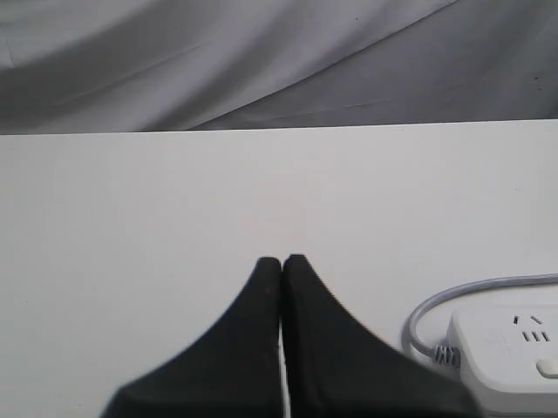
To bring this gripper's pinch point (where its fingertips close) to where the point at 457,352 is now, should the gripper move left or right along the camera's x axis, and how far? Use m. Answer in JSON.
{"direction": "right", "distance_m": 0.117}

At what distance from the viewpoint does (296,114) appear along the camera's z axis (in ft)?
3.773

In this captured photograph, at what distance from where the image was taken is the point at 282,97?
44.06 inches

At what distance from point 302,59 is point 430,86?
13.54 inches

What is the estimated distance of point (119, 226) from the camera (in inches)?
18.25

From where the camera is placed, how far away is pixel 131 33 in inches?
39.39

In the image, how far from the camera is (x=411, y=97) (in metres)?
1.136

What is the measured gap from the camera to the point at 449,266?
0.390m

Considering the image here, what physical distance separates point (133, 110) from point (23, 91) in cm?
25.4

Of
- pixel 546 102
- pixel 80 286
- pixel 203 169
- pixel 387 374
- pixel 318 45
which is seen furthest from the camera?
pixel 546 102

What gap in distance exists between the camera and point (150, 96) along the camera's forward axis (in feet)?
3.561

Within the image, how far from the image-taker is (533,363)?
0.881 ft

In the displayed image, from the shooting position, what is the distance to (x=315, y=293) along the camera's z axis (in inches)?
3.84

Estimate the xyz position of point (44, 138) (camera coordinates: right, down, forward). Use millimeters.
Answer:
(-359, -79, 668)

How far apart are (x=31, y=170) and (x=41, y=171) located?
0.017 meters

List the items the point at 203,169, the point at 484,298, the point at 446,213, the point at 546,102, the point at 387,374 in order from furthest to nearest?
the point at 546,102
the point at 203,169
the point at 446,213
the point at 484,298
the point at 387,374

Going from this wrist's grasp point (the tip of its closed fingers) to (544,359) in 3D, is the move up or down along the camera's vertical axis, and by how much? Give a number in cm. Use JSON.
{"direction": "down", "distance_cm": 7.4}

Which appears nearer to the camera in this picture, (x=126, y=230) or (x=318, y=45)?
(x=126, y=230)

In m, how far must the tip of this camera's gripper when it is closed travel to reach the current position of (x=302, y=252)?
0.297

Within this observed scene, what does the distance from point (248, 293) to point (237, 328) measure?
16 millimetres

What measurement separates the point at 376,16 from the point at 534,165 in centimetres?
61.9

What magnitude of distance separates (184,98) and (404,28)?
568mm

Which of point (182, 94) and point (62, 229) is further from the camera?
point (182, 94)

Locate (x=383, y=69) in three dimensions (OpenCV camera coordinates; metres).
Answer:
(0.267, -0.305, 1.090)

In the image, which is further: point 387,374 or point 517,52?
point 517,52

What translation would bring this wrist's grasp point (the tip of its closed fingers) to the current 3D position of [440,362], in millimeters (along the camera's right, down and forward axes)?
(109, 85, 174)

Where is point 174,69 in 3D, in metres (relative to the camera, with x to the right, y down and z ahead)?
(-0.251, -0.295, 1.053)
